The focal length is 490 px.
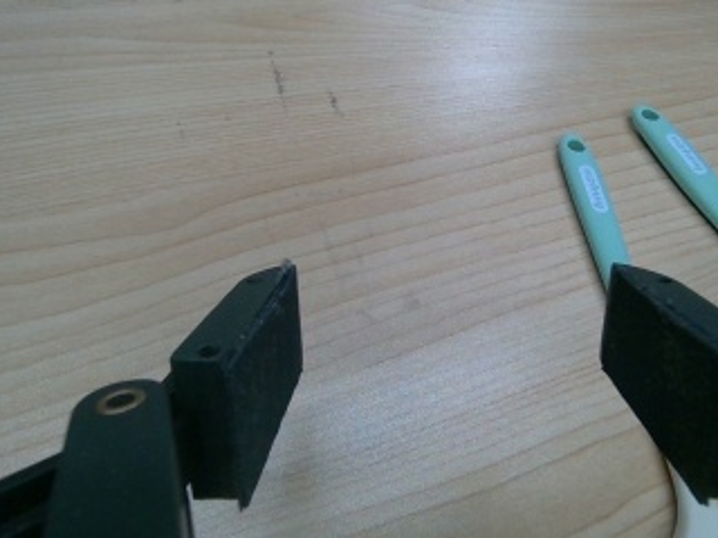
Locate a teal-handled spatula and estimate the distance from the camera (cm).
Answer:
[714,189], 19.0 cm

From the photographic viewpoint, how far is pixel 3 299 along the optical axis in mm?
161

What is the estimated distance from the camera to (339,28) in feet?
0.790

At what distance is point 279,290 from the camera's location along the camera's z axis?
9.0 centimetres

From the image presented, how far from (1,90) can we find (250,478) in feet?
0.687

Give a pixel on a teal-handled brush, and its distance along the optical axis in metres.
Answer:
(593, 207), 0.181 metres

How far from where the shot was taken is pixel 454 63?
232 mm

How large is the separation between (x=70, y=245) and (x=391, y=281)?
10.9 cm

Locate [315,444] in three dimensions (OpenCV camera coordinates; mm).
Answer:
(-12, 51, 141)

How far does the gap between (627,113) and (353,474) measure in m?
0.204

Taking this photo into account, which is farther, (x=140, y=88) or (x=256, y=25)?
(x=256, y=25)

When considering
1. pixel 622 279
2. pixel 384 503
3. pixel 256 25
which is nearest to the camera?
pixel 622 279

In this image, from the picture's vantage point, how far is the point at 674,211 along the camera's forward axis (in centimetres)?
19.2

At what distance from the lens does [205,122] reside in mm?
203

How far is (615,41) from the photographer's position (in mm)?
252

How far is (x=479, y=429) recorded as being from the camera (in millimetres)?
145

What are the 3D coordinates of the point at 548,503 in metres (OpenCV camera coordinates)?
(0.054, 0.067, 0.135)

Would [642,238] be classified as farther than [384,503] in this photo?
Yes

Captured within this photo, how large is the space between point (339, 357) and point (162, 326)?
0.056 m
